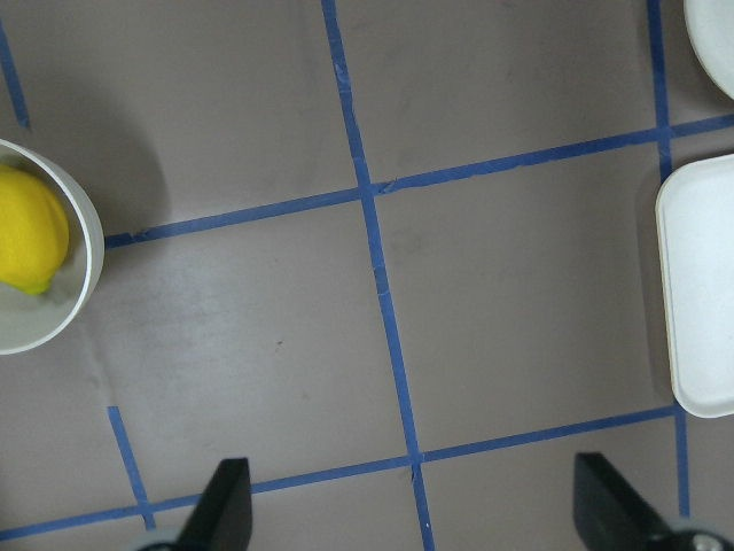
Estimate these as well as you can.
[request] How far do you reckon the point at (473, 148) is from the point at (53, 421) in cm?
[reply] 42.3 cm
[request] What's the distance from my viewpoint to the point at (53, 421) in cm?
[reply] 46.1 cm
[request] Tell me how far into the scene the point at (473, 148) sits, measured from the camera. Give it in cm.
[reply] 41.8 cm
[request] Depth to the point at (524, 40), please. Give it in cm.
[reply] 40.1 cm
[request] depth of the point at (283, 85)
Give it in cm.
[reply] 40.3 cm
